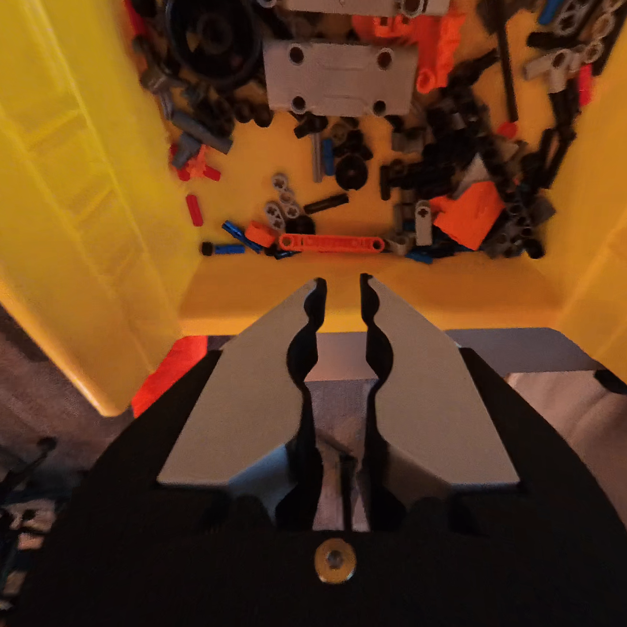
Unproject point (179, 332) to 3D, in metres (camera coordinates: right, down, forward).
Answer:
(-0.064, 0.009, 0.181)

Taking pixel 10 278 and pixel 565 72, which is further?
pixel 565 72

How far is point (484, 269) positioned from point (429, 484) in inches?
6.14

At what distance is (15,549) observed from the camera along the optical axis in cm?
165.0

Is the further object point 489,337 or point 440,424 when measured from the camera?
point 489,337

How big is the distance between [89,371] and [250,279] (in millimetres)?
87

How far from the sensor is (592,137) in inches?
5.66

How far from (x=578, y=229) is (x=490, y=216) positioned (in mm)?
39

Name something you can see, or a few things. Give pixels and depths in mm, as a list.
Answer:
- orange beam (331,243): 188 mm
- yellow bin (59,164): 108 mm

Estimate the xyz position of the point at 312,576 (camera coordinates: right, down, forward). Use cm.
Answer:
(0.0, 3.6, 4.9)

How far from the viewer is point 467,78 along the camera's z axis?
0.459ft

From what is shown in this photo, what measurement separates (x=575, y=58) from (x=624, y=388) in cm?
26.9

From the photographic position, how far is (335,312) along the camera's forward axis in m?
0.174

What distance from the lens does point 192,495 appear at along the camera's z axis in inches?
2.56

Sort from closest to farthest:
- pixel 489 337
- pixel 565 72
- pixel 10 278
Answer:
pixel 10 278
pixel 565 72
pixel 489 337

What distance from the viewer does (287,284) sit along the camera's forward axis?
188 millimetres

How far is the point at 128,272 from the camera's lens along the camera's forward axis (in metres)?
0.140

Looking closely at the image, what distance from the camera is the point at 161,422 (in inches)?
3.11
